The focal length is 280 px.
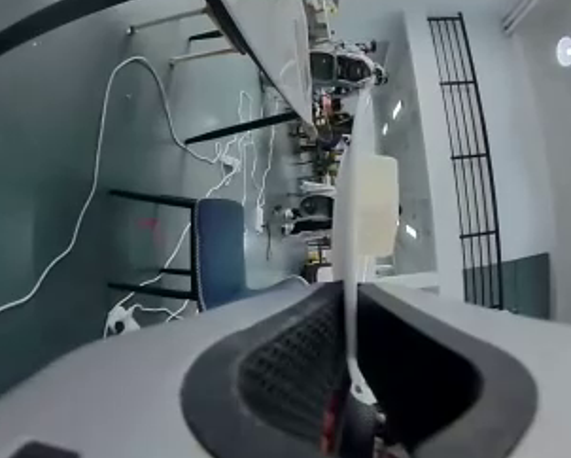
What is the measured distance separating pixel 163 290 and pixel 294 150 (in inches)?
165.01

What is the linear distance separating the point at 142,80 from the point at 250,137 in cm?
164.8

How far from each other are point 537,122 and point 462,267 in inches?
143.02

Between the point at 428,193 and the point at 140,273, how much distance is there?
5.358m

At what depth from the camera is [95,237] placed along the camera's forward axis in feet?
3.568

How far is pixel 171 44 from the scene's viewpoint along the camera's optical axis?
4.576 feet

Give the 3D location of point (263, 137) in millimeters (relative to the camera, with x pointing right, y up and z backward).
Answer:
(-277, 1048, -3241)

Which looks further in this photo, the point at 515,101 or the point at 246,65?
the point at 515,101

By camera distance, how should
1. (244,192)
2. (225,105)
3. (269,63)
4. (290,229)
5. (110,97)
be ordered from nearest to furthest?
(269,63) → (110,97) → (225,105) → (244,192) → (290,229)

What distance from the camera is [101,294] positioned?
43.90 inches

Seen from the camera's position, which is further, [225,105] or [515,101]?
[515,101]

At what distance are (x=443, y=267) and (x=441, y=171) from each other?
6.499 feet

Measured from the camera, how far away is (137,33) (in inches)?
44.21

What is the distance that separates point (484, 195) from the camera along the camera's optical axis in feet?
16.224

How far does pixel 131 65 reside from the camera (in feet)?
3.751

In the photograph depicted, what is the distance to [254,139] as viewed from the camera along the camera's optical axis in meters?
2.931

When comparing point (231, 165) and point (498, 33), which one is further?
point (498, 33)

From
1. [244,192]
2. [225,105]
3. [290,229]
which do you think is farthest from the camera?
[290,229]

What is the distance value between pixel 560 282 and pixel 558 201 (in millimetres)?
1870

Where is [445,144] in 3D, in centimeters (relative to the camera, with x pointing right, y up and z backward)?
(318.8, 156.2, -494.7)

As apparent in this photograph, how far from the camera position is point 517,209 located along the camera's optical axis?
4.830 m

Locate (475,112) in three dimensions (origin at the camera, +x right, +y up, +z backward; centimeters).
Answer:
(391.1, 222.9, -468.6)

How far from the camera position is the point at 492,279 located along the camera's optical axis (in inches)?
205.57
